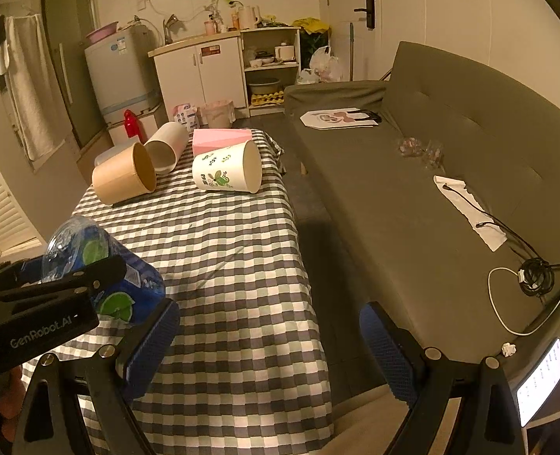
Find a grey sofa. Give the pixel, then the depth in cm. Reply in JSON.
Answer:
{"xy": [407, 210], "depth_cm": 58.8}

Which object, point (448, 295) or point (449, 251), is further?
point (449, 251)

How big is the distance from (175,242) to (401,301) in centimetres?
41.6

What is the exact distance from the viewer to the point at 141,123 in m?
1.636

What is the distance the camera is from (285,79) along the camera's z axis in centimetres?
190.3

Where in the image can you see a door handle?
(368, 9)

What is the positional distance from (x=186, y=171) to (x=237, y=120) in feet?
5.633

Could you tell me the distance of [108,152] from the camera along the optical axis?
35.4 centimetres

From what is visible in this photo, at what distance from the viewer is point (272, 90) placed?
1.885 m

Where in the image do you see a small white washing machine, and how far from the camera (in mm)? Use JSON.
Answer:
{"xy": [122, 74], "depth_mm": 1296}

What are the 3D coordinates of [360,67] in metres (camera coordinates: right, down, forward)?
(0.584, -1.145, 1.377)

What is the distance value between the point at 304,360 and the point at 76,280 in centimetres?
16.9

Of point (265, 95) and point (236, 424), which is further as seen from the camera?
point (265, 95)

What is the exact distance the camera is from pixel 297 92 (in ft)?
3.410

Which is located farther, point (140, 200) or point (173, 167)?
point (173, 167)

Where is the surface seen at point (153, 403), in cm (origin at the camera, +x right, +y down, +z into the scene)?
(-10.4, 14.7, 13.9)

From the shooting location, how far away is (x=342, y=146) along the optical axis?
83.9 centimetres

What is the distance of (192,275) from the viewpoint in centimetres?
23.4

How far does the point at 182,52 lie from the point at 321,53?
45.64 inches

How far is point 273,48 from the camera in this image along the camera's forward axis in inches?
67.41
